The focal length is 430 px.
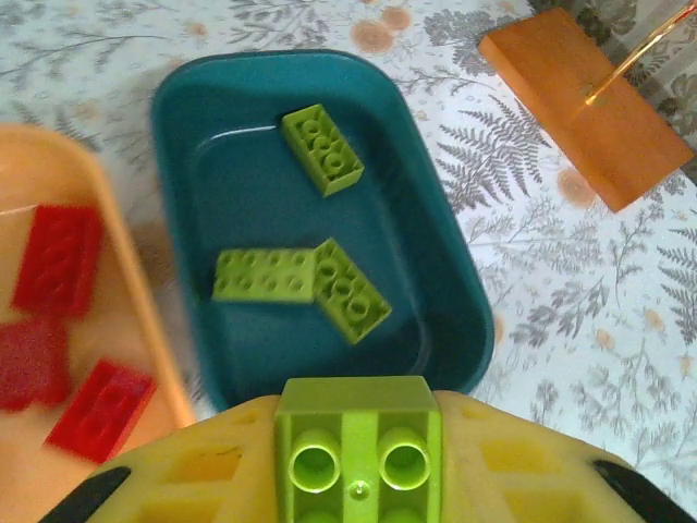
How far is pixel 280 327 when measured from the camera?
10.98 inches

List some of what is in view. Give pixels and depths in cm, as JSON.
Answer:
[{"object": "dark teal container", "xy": [436, 228], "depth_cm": 27.7}, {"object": "lime-green lego", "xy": [357, 436], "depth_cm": 7.4}]

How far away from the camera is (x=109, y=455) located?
0.216 m

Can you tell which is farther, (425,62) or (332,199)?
(425,62)

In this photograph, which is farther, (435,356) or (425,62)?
(425,62)

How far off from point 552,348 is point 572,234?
10.8cm

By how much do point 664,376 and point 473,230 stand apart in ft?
0.640

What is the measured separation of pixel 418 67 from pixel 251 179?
8.04 inches

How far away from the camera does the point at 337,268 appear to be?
28.0 centimetres

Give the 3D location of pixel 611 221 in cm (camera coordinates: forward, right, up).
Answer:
(38.7, 23.9, 3.7)

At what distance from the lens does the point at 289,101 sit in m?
0.315

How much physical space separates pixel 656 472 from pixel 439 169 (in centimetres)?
28.2

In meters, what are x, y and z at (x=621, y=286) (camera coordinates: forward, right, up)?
(0.363, 0.232, -0.021)

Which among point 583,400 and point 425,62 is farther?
point 425,62

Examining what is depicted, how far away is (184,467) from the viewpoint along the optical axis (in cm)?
6.9

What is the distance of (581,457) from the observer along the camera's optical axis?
0.064m

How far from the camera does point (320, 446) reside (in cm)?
7.2

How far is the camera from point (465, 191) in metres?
0.359
